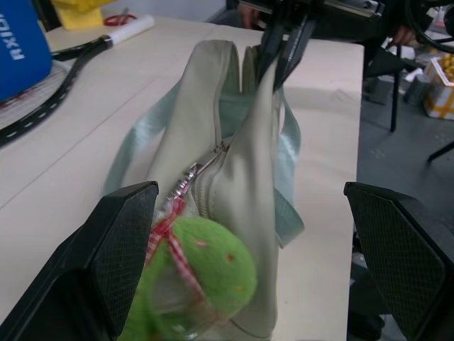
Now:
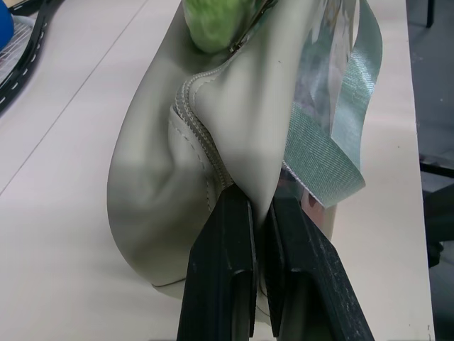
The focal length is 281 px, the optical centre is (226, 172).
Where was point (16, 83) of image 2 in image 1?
[44, 113]
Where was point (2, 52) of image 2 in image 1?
[35, 86]
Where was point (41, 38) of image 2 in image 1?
[72, 82]
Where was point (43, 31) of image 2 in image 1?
[75, 77]
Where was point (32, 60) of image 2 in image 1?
[61, 98]
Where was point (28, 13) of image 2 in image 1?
[63, 59]
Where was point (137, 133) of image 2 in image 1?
[162, 169]
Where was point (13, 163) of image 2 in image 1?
[26, 177]
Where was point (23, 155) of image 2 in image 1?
[36, 172]
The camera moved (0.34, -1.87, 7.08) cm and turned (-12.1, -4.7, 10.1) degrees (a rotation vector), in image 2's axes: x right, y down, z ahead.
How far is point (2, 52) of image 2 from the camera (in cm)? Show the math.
In image 1: (35, 86)
Lens distortion: too large to triangulate
Estimated depth: about 41.4 cm
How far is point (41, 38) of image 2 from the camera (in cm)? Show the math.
In image 1: (72, 82)
Lens distortion: small
Corrected for the turn = (72, 82) rotated by (12.1, 4.7, -10.1) degrees = (70, 46)
Parallax in x = 70 - 41 = 29 px
Pixels from centre = 70 - 226 = -156 px
Depth = (focal length * move right - pixels from centre * move ahead) / parallax = (281 * 0.34 - (-156) * 7.08) / 29 = (95.54 - (-1104.48)) / 29 = 1200.02 / 29 = 41.4 cm
